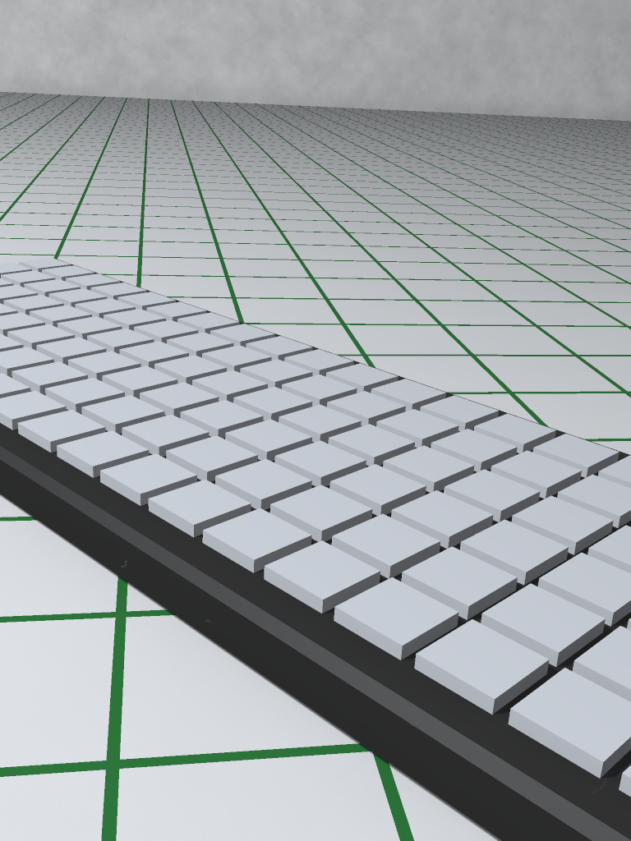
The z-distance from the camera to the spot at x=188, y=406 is 265 millimeters.
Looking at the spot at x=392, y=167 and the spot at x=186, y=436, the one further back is the spot at x=392, y=167.
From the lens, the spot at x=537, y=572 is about 191 millimeters away.
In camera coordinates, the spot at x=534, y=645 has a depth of 166 millimeters.
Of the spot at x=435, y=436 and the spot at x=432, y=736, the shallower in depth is the spot at x=432, y=736.
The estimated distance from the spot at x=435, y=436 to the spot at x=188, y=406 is 69 millimeters.
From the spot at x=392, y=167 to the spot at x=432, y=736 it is 910 millimeters.
